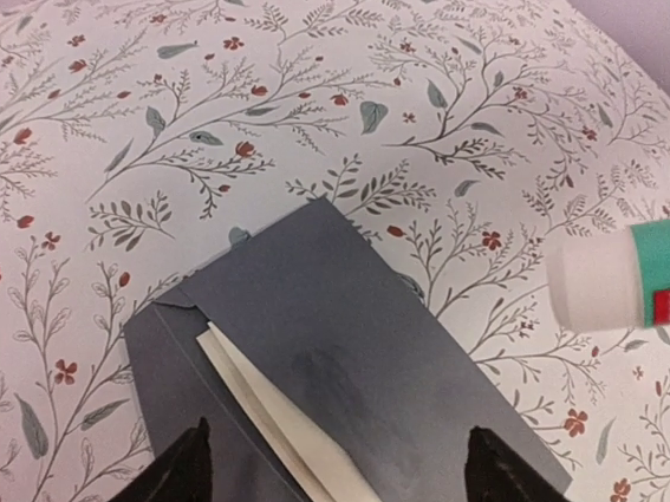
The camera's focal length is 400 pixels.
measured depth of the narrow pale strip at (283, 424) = 16 centimetres
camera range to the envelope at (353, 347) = 18 centimetres
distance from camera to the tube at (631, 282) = 6 centimetres
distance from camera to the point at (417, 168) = 25 centimetres
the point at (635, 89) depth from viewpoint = 37 centimetres
